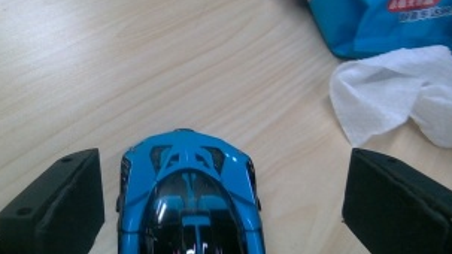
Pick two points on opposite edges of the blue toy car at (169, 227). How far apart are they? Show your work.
Real size ≈ 6.4 cm
Edge pixels: (118, 227), (261, 227)
Apparent size = 261 − 118 = 143 px
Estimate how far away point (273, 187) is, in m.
0.19
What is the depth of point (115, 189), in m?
0.17
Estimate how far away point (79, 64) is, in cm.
22.5
